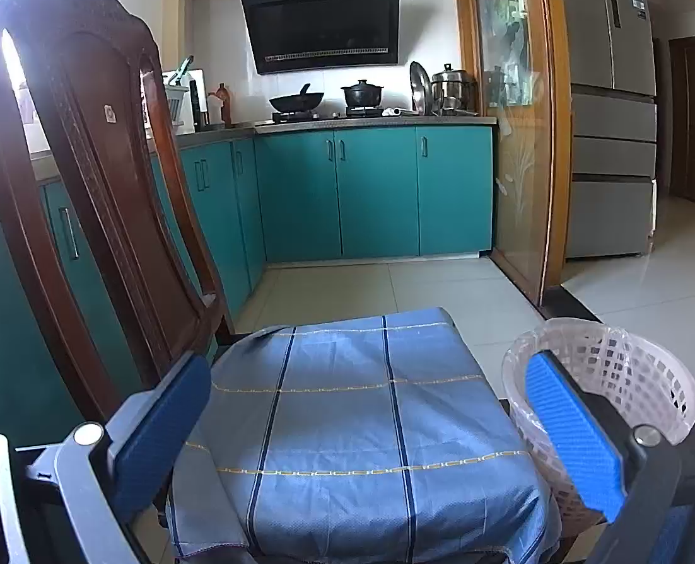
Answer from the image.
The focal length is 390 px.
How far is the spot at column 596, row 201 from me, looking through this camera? Close to 1.843 meters.
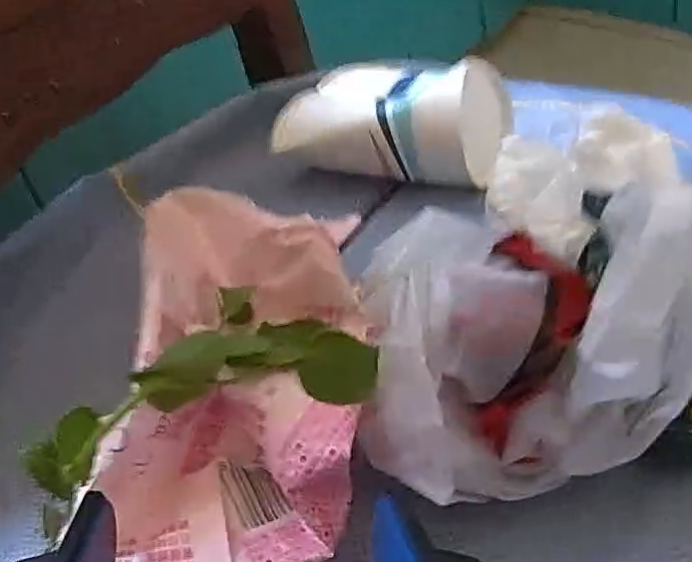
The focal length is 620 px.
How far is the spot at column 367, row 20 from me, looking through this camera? Close to 0.959 meters.
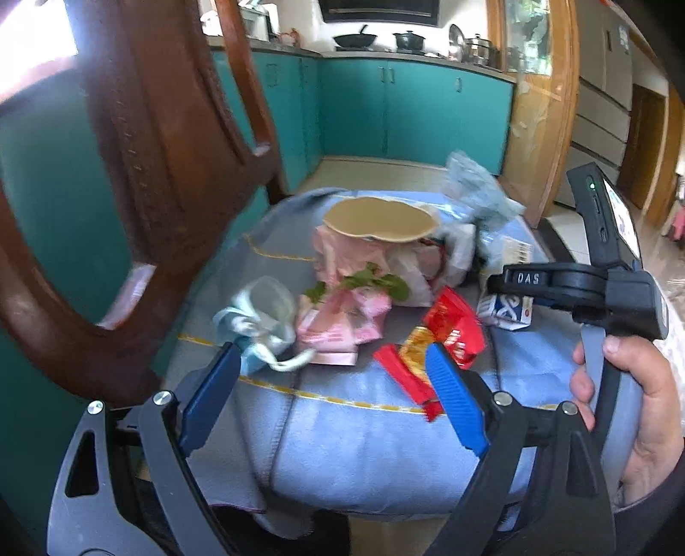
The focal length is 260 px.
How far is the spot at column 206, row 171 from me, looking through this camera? Close to 0.219 meters.
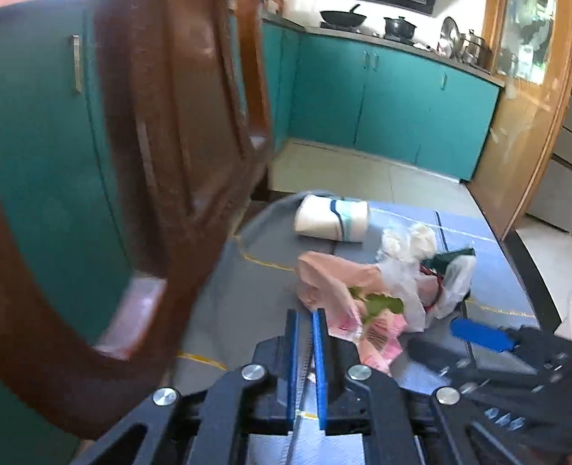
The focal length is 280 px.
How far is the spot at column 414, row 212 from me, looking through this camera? Close to 0.432 meters.
